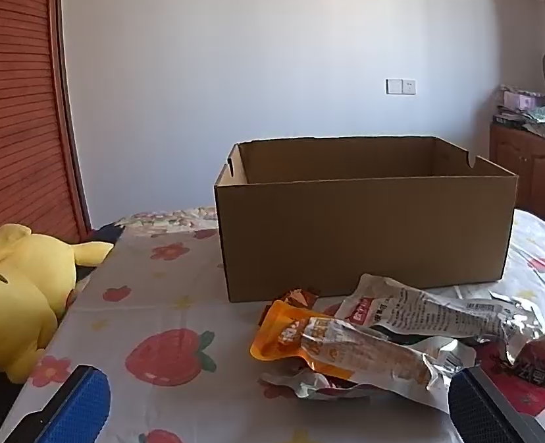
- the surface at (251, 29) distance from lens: 71.0 inches.
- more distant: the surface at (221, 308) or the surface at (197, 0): The surface at (197, 0).
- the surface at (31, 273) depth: 24.2 inches.
